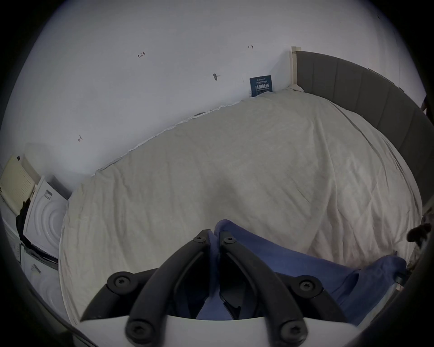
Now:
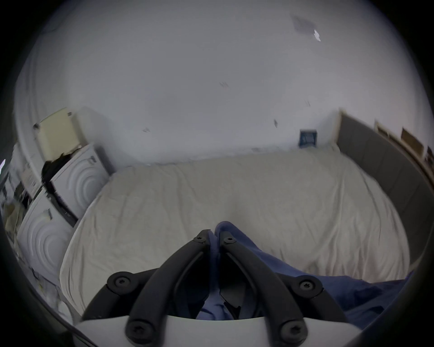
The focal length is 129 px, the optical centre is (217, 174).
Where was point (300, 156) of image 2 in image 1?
[254, 105]
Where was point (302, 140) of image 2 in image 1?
[254, 89]
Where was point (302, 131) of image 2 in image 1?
[252, 80]
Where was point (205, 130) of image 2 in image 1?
[134, 112]
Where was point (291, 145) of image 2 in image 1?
[241, 97]
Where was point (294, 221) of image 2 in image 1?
[265, 194]
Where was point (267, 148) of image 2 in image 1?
[214, 108]
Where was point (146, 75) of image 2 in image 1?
[63, 81]
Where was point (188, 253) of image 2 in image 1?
on the gripper
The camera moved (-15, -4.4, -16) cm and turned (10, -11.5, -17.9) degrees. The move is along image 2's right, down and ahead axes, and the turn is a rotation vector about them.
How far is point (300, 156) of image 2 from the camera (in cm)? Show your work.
Same point in image 1: (254, 105)
Lens distortion: too large to triangulate
Estimated depth ≈ 76.3 cm
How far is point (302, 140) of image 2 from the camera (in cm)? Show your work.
Same point in image 1: (254, 89)
Lens distortion: too large to triangulate
Estimated depth ≈ 88.9 cm
